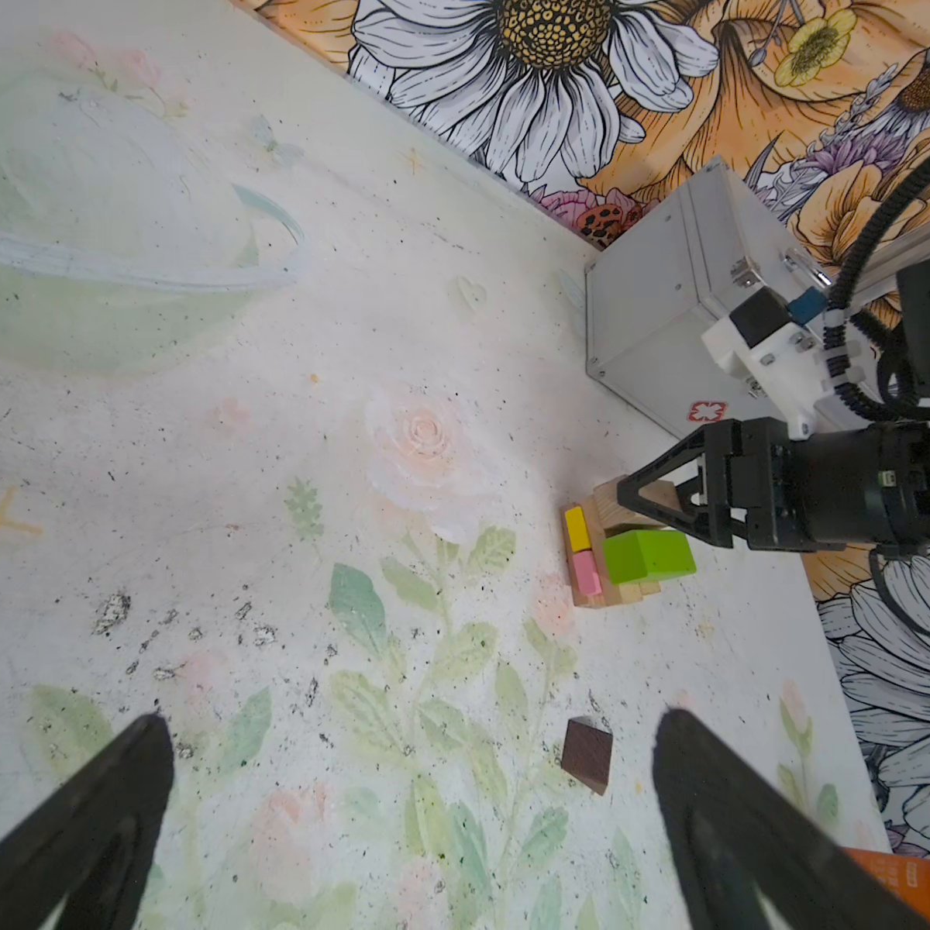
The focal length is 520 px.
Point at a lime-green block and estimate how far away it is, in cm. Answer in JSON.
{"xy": [645, 553], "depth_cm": 34.6}
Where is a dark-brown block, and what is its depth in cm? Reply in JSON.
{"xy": [587, 744], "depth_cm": 34.3}
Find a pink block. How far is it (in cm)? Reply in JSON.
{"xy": [587, 576], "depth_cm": 38.3}
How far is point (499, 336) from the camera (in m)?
0.468
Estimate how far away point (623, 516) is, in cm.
36.2
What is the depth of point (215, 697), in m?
0.244
